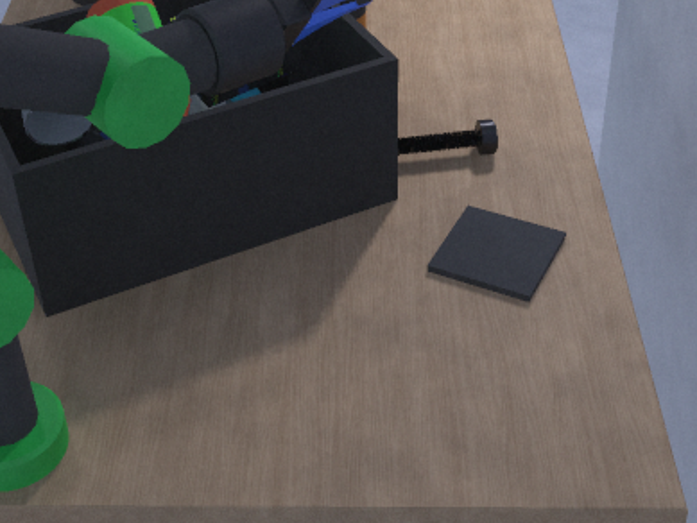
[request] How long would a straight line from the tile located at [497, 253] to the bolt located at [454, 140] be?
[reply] 0.6 ft.
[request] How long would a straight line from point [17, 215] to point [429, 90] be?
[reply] 1.8 ft.
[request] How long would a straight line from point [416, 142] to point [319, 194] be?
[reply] 0.5 ft.
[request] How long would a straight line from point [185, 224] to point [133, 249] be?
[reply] 0.2 ft.
